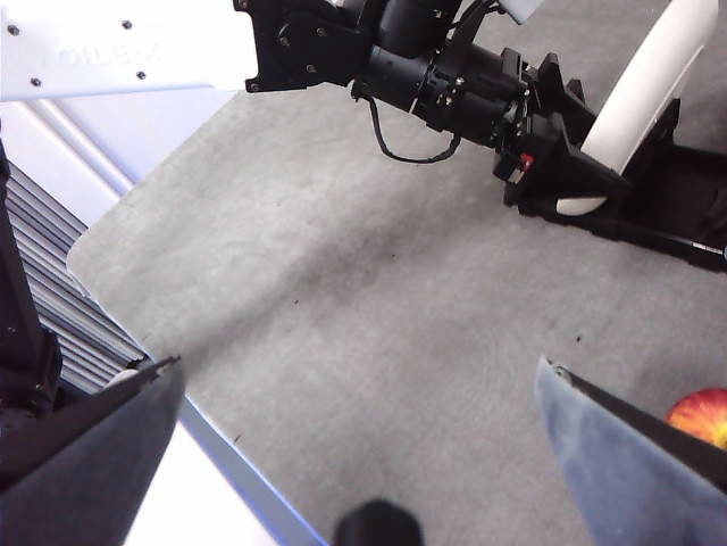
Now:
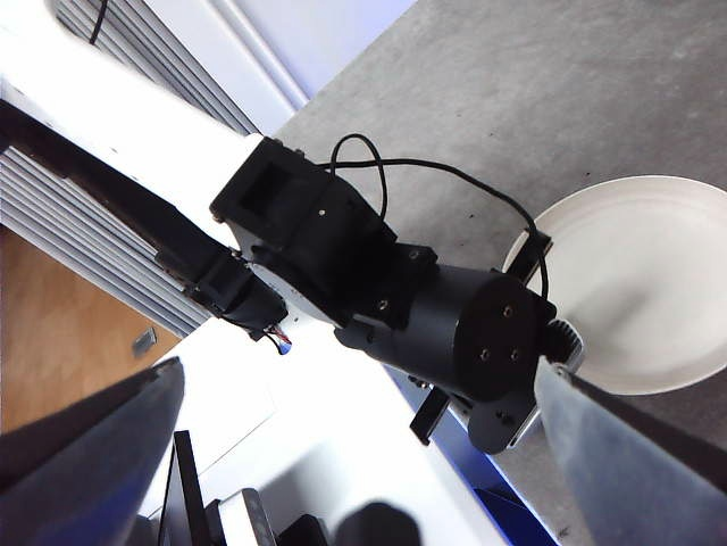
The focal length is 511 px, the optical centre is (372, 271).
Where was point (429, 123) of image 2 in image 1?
[252, 213]
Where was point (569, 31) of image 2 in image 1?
[368, 128]
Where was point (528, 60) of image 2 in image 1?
[336, 154]
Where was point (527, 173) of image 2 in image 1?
[343, 257]
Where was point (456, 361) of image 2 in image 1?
moved
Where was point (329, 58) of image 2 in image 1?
[154, 145]
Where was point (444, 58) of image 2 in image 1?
[262, 151]
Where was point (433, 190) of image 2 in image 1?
[259, 278]
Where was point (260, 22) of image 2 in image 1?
[73, 111]
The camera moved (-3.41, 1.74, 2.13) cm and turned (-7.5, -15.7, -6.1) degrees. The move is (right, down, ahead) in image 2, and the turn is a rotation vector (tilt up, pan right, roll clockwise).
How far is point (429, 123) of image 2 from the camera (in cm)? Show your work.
In image 1: (252, 213)
Lens distortion: small
Without the rotation = (252, 213) rotated by (7.5, 15.7, 6.1) degrees = (403, 141)
Disparity in x = 403 - 429 = -26 px
Pixels from centre = 403 - 372 = 31 px
Depth = (focal length × move right - pixels from centre × move ahead) / disparity = (511 × (-3.41) - 31 × 2.13) / (-26) = (-1742.51 - 66.03) / (-26) = -1808.54 / (-26) = 69.6 cm
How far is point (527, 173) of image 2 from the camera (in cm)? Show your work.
In image 1: (343, 257)
Lens distortion: small
Without the rotation = (343, 257) rotated by (7.5, 15.7, 6.1) degrees = (491, 193)
Disparity in x = 491 - 527 = -36 px
Pixels from centre = 491 - 372 = 119 px
Depth = (focal length × move right - pixels from centre × move ahead) / disparity = (511 × (-3.41) - 119 × 2.13) / (-36) = (-1742.51 - 253.47) / (-36) = -1995.98 / (-36) = 55.4 cm
